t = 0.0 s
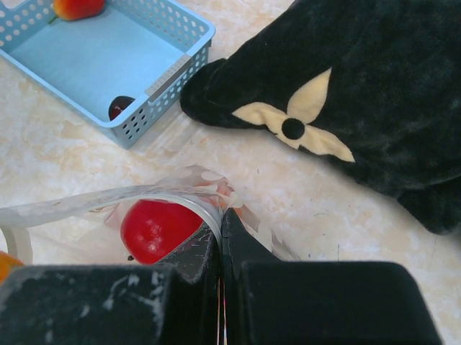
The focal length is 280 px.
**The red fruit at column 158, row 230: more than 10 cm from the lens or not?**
yep

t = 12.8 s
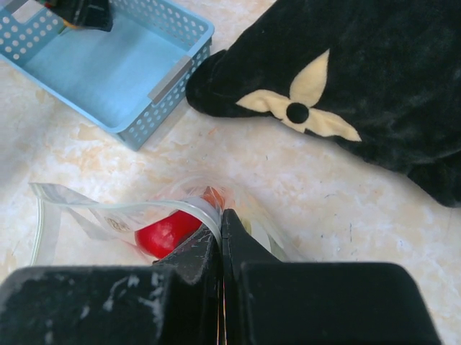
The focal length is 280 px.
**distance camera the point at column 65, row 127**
43.7 cm

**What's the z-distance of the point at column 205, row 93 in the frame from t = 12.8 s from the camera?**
38.6 cm

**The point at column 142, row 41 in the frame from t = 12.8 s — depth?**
48.3 cm

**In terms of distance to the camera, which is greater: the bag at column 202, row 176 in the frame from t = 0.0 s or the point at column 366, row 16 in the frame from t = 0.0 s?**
the bag at column 202, row 176 in the frame from t = 0.0 s

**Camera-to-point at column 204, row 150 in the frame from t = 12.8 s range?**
41.8 cm

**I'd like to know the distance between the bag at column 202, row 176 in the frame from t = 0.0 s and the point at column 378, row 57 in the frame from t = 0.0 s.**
24.5 cm

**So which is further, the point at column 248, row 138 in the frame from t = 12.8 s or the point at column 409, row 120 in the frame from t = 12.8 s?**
the point at column 248, row 138 in the frame from t = 12.8 s

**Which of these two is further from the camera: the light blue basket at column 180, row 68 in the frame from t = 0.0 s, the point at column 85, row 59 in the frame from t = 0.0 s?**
the point at column 85, row 59 in the frame from t = 0.0 s

